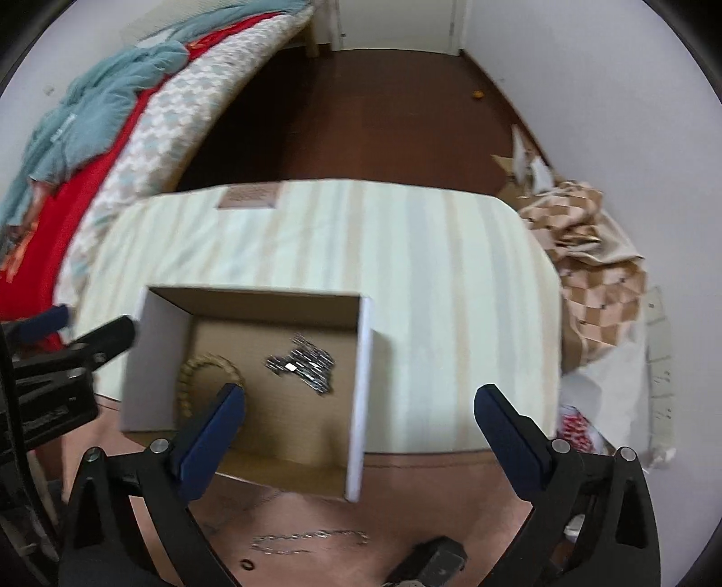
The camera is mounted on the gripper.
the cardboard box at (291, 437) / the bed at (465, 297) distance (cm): 18.8
